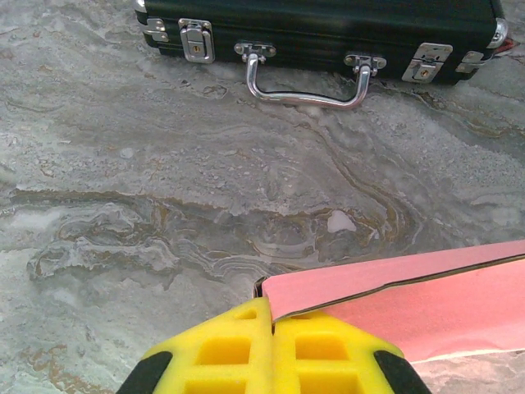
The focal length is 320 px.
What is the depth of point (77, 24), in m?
0.32
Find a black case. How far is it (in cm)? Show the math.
Pixel: (405, 37)
Edge pixels: (147, 42), (502, 42)
Span in the image = 502 − 147 = 355 px
True span ≈ 29.2 cm
Depth = focal length × true span / span in the image = 320 × 29.2 / 355 = 26.3 cm
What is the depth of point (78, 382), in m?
0.20
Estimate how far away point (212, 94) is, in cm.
28.9
